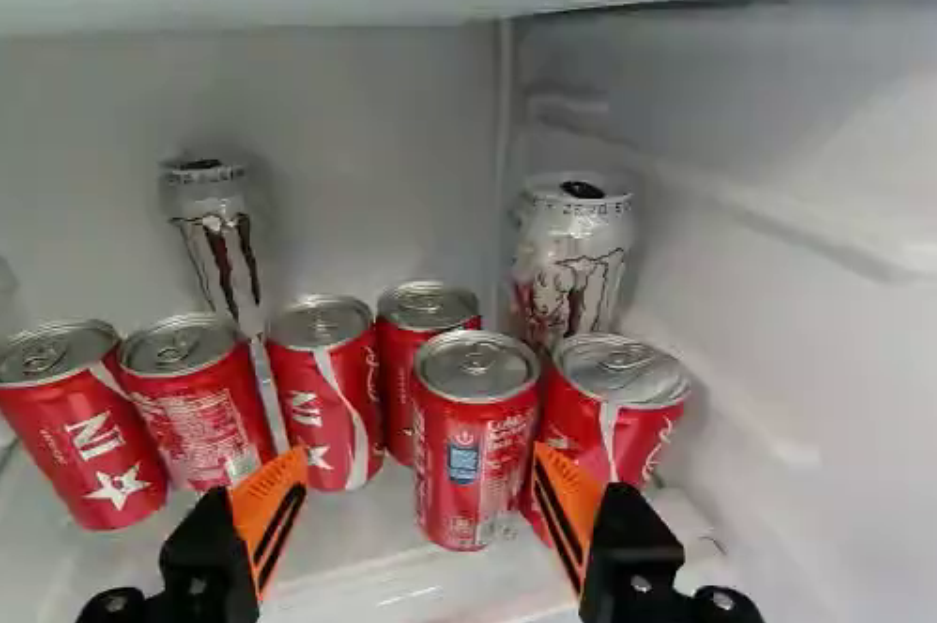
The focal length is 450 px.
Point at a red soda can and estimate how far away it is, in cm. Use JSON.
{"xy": [49, 378], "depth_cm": 18.9}
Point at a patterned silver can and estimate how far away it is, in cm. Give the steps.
Location: (575, 220)
Endpoints: (514, 255), (626, 267)
Size in pixels = √((626 − 514)² + (267 − 255)²) = 113 px
Actual size ≈ 5.6 cm
Depth = focal length × actual size / size in pixels = 450 × 5.6 / 113 = 22.3 cm
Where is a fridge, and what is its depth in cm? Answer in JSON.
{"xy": [783, 74], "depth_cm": 16.2}
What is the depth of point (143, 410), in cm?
20.3
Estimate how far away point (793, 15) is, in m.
0.155
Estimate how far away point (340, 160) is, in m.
0.327
